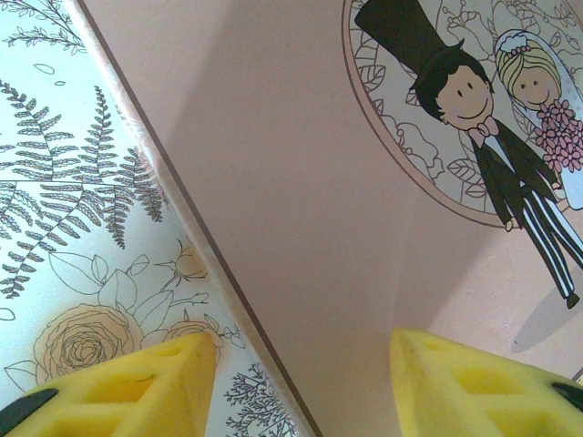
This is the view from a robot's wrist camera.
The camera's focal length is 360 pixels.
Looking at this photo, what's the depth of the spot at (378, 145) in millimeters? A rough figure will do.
101
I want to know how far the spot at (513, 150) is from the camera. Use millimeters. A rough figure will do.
115
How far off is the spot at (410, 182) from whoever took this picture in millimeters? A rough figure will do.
102
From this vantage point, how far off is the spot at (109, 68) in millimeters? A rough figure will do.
84
